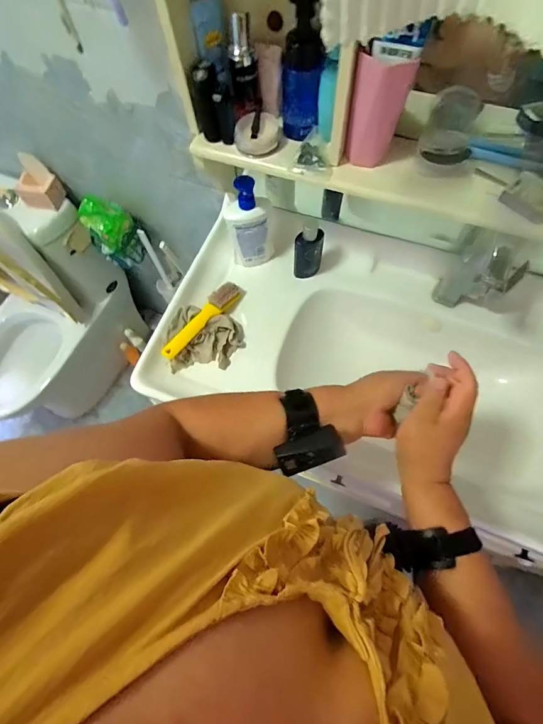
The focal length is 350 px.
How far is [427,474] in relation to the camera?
37.4 cm

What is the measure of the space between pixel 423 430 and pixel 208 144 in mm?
511

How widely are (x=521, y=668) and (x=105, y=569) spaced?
345mm

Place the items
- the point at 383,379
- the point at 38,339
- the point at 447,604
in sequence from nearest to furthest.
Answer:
the point at 447,604
the point at 383,379
the point at 38,339

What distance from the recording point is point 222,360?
0.69 meters

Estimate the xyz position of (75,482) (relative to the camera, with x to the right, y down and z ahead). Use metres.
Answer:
(-0.092, 0.056, 0.166)

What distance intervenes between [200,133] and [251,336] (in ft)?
1.16

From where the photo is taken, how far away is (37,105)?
2.495 ft

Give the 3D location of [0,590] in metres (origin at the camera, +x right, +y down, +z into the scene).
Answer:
(-0.102, 0.086, 0.134)

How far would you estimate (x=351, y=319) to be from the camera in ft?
2.61

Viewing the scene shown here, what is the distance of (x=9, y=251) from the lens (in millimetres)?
982

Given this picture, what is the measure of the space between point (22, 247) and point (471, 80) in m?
1.18

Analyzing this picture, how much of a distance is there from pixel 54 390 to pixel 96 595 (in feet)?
4.42

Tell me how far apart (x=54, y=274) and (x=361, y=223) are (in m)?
0.94

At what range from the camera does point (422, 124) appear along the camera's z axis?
53.8 cm

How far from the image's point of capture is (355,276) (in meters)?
0.78

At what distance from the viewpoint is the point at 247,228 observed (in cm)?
67.1

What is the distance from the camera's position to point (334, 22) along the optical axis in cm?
29.1

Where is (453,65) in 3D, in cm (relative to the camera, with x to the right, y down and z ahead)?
(37.3, -60.8, 72.9)

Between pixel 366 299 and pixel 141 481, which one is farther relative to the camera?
pixel 366 299

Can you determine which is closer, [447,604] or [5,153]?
[447,604]

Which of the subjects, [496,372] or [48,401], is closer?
[496,372]

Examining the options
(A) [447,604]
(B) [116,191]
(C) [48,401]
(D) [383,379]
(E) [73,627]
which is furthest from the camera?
(C) [48,401]
